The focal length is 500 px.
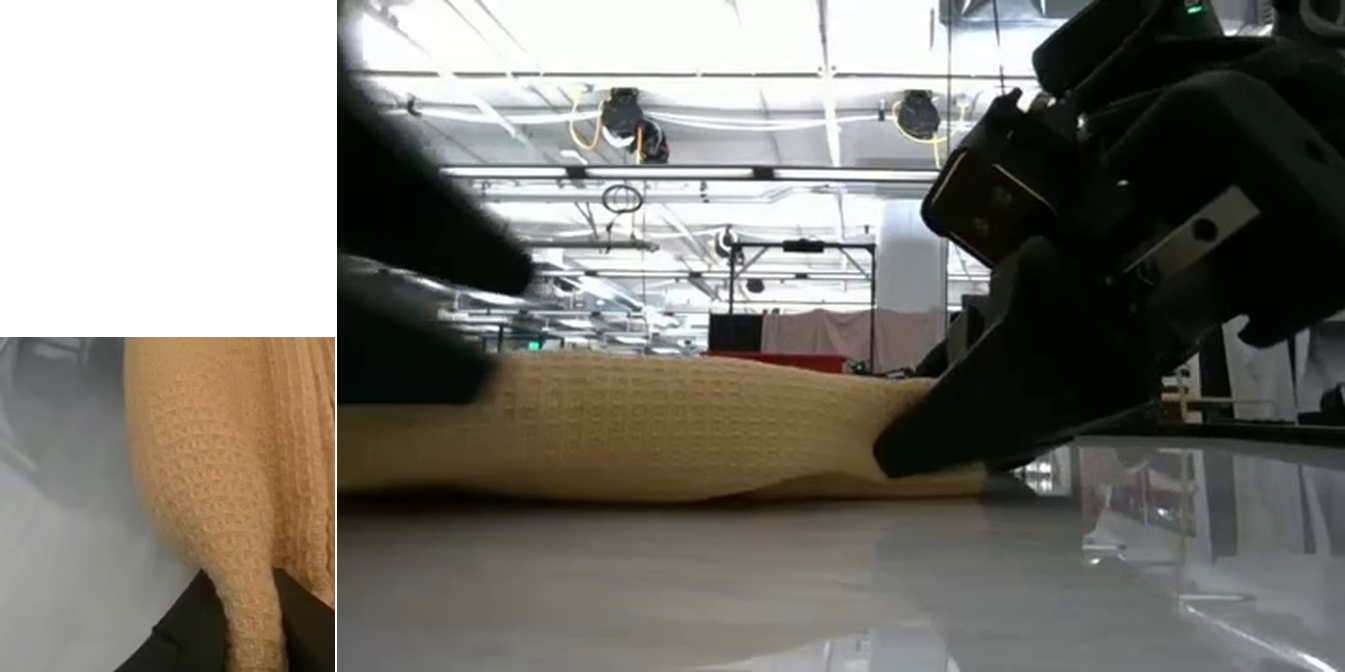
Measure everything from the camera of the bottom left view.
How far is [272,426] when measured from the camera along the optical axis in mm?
130

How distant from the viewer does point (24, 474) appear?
170mm

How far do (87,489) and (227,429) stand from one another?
5.6cm

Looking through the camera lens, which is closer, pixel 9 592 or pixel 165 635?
pixel 165 635

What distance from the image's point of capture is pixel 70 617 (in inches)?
5.05

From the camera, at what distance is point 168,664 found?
0.064 meters

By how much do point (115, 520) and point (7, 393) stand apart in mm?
95

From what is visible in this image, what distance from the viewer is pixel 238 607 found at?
0.272 feet

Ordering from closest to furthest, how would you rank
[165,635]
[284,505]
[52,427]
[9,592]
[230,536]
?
[165,635]
[230,536]
[284,505]
[9,592]
[52,427]

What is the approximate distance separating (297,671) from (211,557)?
0.089 ft

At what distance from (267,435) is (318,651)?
0.071 metres

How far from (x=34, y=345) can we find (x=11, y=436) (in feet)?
0.189

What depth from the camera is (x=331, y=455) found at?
122mm

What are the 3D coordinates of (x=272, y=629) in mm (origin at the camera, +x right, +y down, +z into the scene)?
(17, 20, 81)

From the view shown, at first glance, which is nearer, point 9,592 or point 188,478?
point 188,478

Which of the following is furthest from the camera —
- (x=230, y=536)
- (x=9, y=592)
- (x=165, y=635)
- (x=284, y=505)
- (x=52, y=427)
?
(x=52, y=427)

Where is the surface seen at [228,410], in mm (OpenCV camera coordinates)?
(15, -23, 122)

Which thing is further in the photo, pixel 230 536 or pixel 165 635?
pixel 230 536

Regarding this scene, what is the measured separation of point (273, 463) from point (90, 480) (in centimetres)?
6.0

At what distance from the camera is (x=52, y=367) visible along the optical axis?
0.205 meters

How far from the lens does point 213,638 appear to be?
71mm

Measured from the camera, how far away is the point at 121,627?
0.121 m

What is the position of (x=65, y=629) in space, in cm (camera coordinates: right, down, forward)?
(-2.5, 3.1, 12.7)
